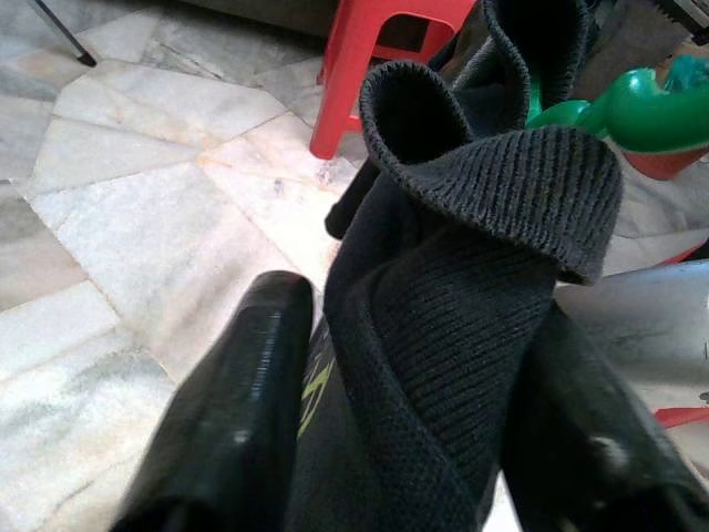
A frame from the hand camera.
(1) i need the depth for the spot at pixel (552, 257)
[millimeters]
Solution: 62 millimeters
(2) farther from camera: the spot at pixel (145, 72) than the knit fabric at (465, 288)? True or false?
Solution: true
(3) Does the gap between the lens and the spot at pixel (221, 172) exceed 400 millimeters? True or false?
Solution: true
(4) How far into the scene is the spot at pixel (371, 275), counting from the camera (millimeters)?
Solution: 77 millimeters
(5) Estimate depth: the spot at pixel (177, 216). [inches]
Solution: 37.0 inches
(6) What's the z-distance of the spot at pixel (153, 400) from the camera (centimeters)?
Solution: 74.5 centimeters
